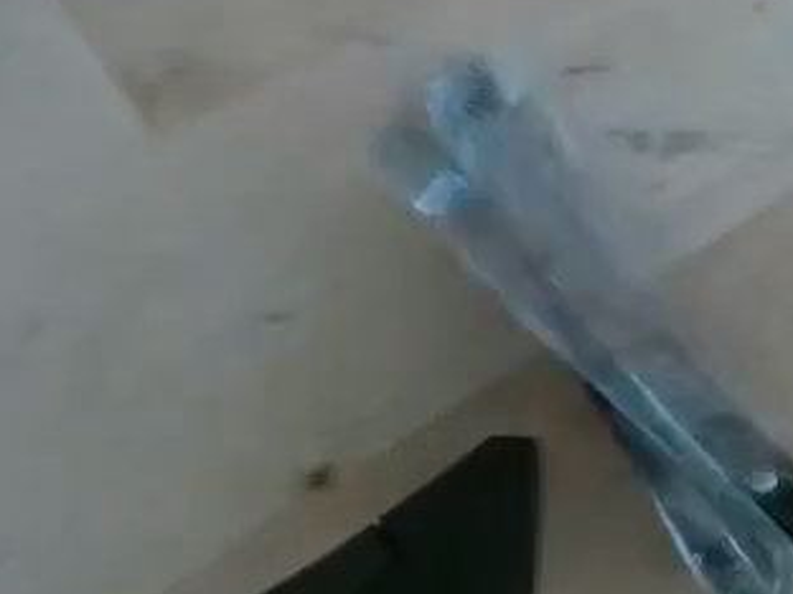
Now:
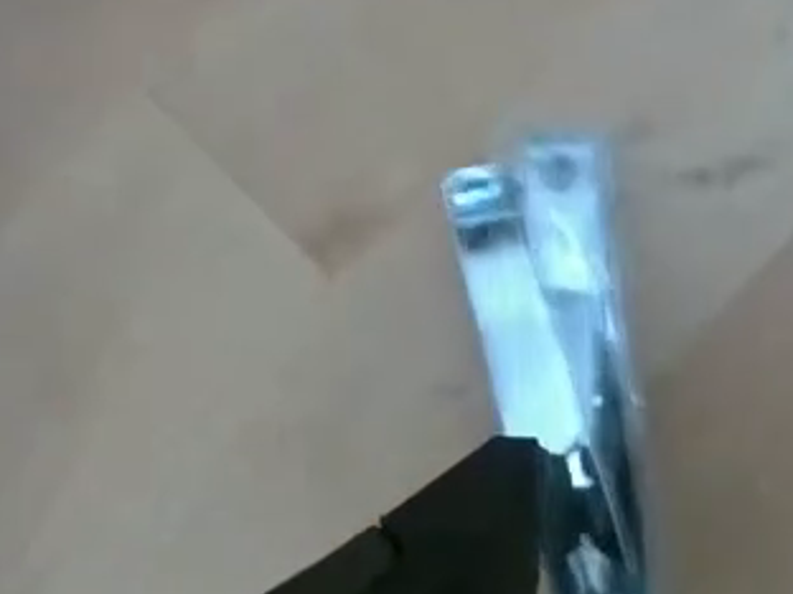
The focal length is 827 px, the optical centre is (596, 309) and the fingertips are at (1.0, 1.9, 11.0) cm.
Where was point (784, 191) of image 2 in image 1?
[728, 180]
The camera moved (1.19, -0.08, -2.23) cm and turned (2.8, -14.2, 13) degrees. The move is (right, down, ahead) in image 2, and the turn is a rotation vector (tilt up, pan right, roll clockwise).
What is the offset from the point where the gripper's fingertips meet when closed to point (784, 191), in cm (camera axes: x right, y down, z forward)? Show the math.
In image 1: (728, 180)
Lens distortion: small
Without the rotation = (728, 180) rotated by (-2.8, 14.2, -13) degrees = (917, 161)
Disparity in x = 917 − 784 = 133 px
Pixels from centre = 917 − 596 = 321 px
Depth = (focal length × move right − pixels from centre × move ahead) ÷ disparity = (827 × 1.19 − 321 × (-2.23)) ÷ 133 = (984.13 − (-715.83)) ÷ 133 = 1699.96 ÷ 133 = 12.8 cm
Right of the camera = (x − centre x) × depth ÷ focal length = (784 − 596) × 12.8 ÷ 827 = 2.9 cm
Down from the camera = (y − centre y) × depth ÷ focal length = (191 − 309) × 12.8 ÷ 827 = -1.8 cm
From the fingertips = (right, down, depth) − fingertips = (2.9, -1.8, 12.8) − (1.0, 1.9, 11.0) = (1.9, -3.7, 1.8) cm
Between the fingers? no
